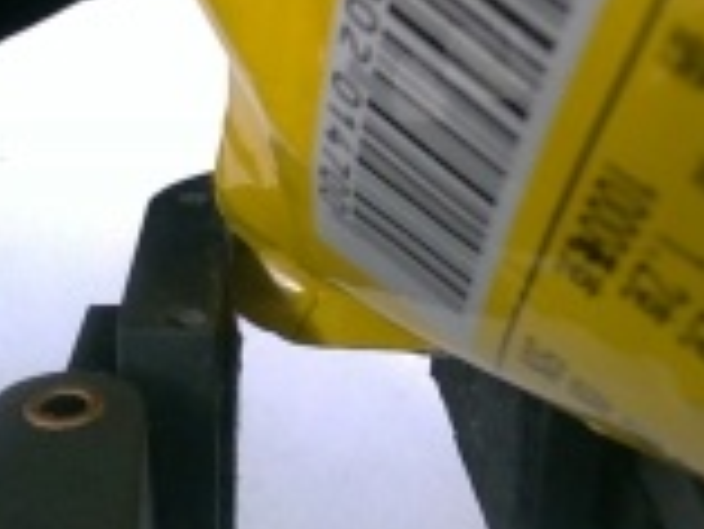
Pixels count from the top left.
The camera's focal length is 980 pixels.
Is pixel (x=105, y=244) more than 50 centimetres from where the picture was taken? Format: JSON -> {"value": false}
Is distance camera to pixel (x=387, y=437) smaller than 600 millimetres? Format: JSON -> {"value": true}
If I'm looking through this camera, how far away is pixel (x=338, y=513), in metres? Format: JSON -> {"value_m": 0.232}
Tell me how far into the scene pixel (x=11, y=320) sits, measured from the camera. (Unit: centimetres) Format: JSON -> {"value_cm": 28.5}
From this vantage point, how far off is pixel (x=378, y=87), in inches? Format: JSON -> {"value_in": 2.5}
